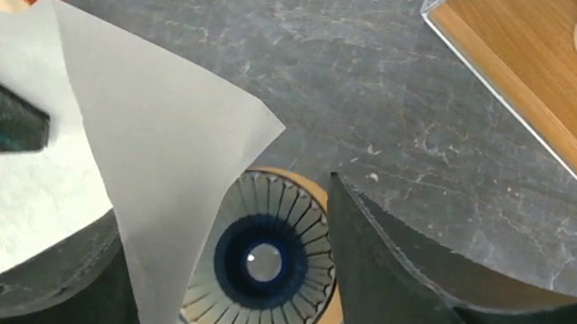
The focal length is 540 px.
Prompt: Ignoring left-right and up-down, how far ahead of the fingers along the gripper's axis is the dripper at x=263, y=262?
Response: roughly 7 centimetres

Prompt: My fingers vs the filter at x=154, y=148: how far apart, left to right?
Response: 2 centimetres left

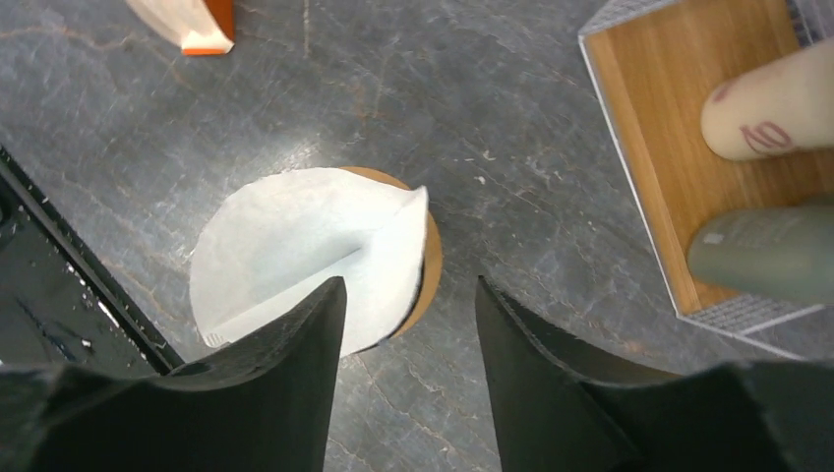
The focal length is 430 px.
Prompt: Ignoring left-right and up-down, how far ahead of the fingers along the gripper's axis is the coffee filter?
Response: roughly 4 centimetres

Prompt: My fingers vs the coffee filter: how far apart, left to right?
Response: 5 centimetres left

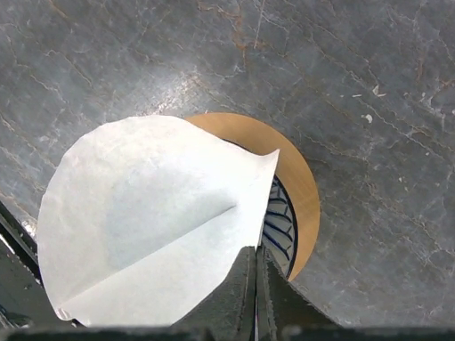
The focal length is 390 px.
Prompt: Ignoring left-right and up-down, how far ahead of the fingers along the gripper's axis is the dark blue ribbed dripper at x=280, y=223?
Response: roughly 3 centimetres

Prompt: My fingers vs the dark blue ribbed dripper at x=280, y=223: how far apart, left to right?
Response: 1 centimetre right

